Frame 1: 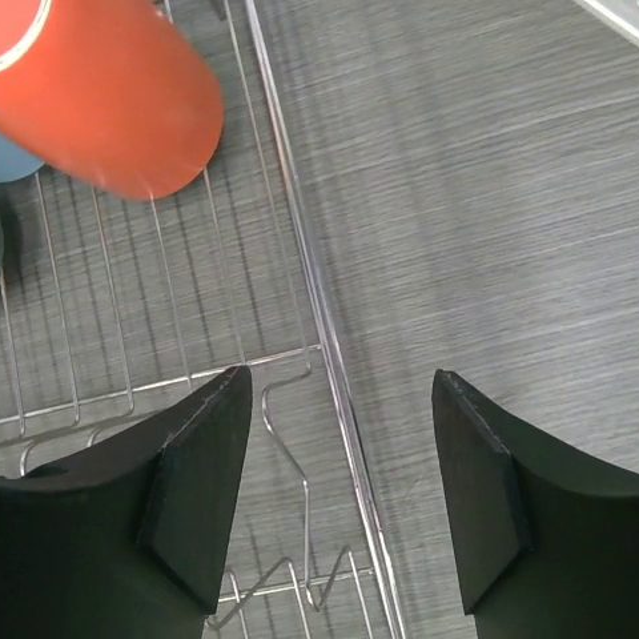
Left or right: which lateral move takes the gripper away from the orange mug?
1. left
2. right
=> 2.
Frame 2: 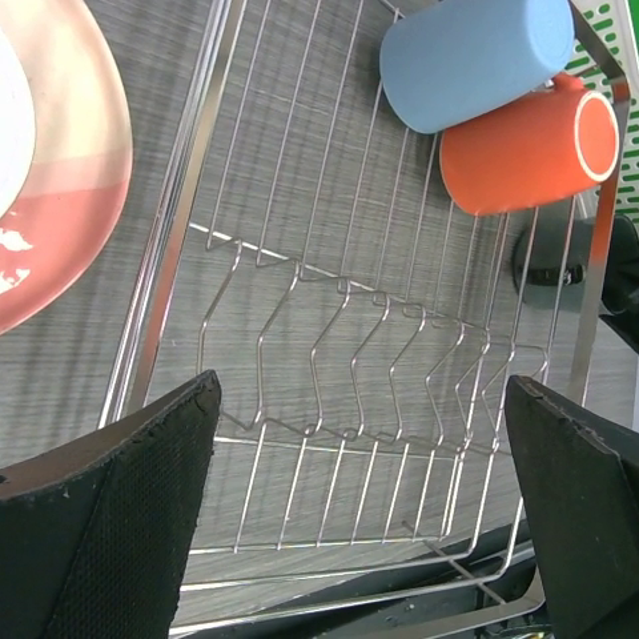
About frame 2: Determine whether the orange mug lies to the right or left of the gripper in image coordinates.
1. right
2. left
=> 1.
